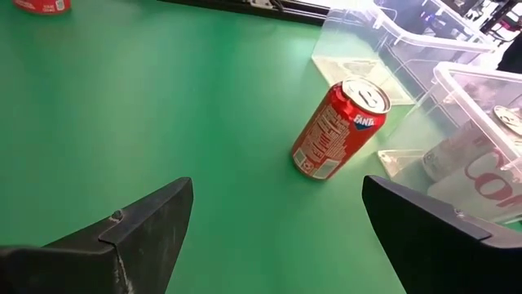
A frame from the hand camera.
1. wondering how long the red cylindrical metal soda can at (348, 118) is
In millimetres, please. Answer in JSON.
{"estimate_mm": 128}
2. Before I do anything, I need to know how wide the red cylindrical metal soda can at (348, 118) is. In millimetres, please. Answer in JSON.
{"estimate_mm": 61}
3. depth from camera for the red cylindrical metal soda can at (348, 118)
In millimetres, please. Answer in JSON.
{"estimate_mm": 257}
